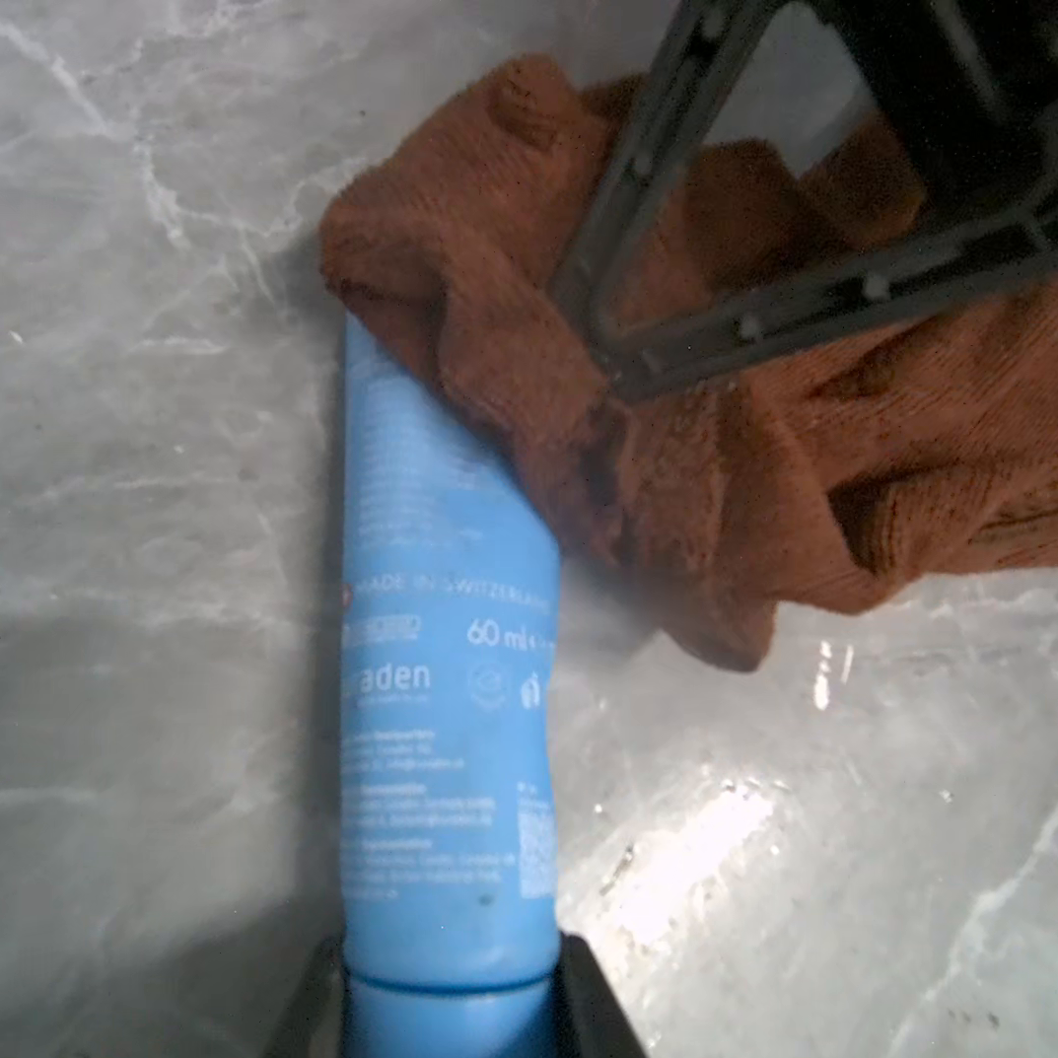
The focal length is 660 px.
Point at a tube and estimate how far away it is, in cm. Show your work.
Location: (452, 556)
Edges: (340, 749), (545, 749)
Span in the image = 545 - 340 = 205 px
True span ≈ 2.8 cm
Distance from the camera = focal length * true span / span in the image = 660 * 2.8 / 205 = 9.0 cm
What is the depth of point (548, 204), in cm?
10.2
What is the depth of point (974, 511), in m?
0.116
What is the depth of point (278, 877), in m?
0.100
